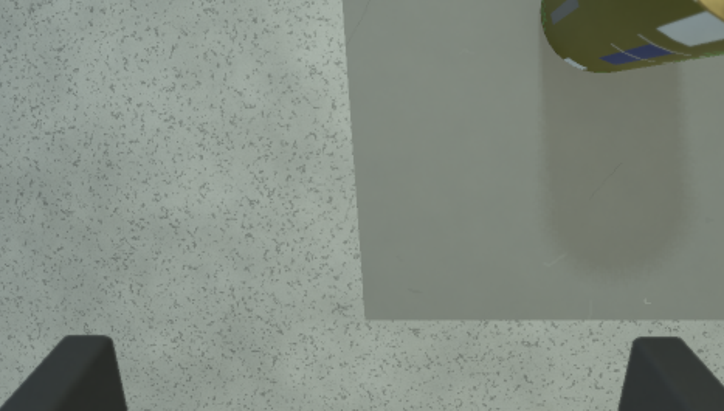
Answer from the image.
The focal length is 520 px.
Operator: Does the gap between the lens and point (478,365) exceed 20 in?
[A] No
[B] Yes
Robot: [A] No
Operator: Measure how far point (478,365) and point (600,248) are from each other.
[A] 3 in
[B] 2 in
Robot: [A] 3 in
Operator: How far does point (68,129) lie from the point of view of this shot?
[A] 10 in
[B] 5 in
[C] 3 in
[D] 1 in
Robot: [A] 10 in
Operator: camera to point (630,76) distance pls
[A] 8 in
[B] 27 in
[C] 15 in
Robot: [A] 8 in
